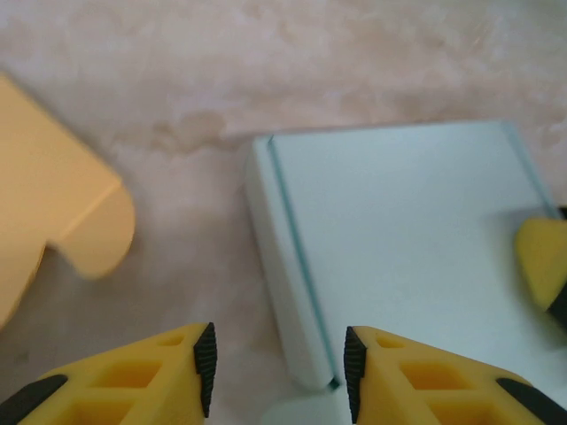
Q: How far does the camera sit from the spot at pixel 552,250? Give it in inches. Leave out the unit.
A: 5.6
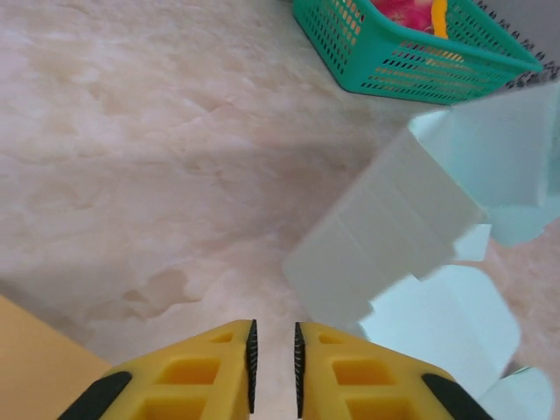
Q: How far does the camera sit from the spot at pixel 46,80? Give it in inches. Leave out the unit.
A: 10.6
